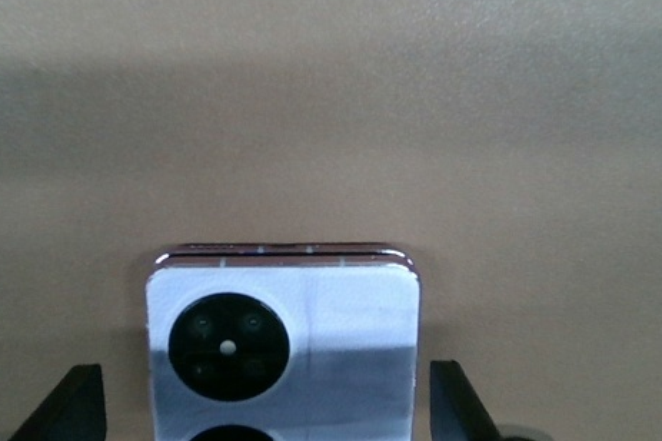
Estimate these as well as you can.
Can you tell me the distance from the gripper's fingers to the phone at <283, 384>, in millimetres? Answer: Roughly 18 millimetres
